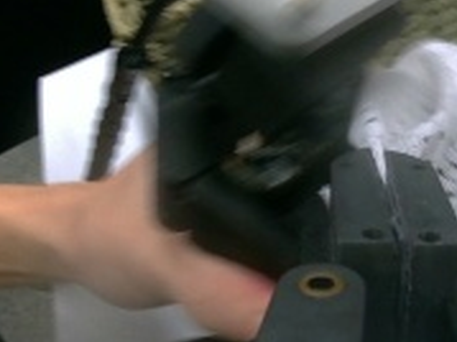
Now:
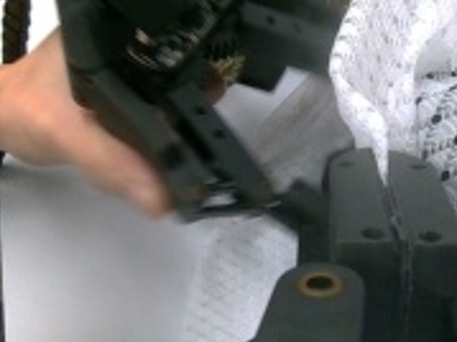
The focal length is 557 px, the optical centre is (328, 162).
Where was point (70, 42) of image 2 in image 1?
[166, 147]
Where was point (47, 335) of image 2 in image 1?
out of view
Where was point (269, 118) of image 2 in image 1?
hidden
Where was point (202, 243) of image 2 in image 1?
hidden
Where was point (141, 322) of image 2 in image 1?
out of view
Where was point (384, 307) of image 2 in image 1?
on the gripper
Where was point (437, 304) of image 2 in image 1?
on the gripper
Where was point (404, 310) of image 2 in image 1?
on the gripper
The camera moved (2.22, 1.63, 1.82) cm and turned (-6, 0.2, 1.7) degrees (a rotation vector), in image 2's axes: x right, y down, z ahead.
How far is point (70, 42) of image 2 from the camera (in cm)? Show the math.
Match in image 1: (166, 147)
Lens distortion: small
Without the rotation = (166, 147) rotated by (6, -0.2, -1.7) degrees = (161, 93)
Disparity in x = 161 - 70 = 91 px
Pixels from centre = 161 - 328 = -167 px
Depth = (focal length × move right - pixels from centre × move ahead) / disparity = (557 × 2.22 - (-167) × 1.82) / 91 = (1236.54 - (-303.94)) / 91 = 1540.48 / 91 = 16.9 cm
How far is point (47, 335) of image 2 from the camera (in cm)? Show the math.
Match in image 1: out of view, so can't triangulate
Depth ≈ 25.4 cm
